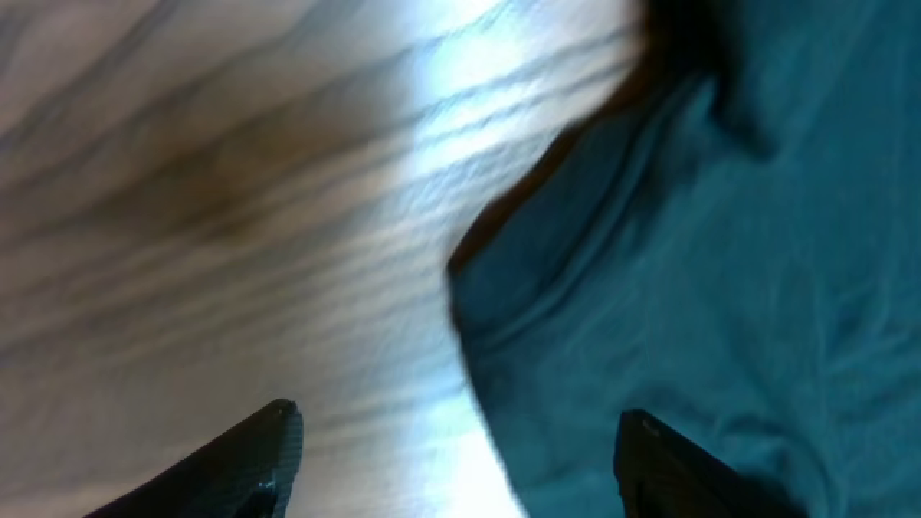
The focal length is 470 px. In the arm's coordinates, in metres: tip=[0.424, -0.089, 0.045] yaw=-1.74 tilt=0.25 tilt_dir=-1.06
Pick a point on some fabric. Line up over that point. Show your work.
Fabric: at (688, 289)
Going straight down, the gripper lands at: (424, 318)
Gap right in the picture ≈ 0.092 m
Gap up in the picture ≈ 0.003 m
Picture right, in the arm's axes = (cos(yaw), sin(yaw)) = (cos(-1.74), sin(-1.74)) = (-0.168, -0.986)
Picture up, in the arm's axes = (-sin(yaw), cos(yaw)) = (0.986, -0.168)
Move = gap right × picture right + gap up × picture up = 0.092 × (-0.168, -0.986) + 0.003 × (0.986, -0.168) = (-0.012, -0.091) m
New position = tip + move = (0.424, -0.089) + (-0.012, -0.091) = (0.412, -0.180) m
Distance to move = √((-0.012)² + (-0.091)²) = 0.092 m
Lined up to begin with (within 0.02 m)? 0.092 ≥ 0.02, so no
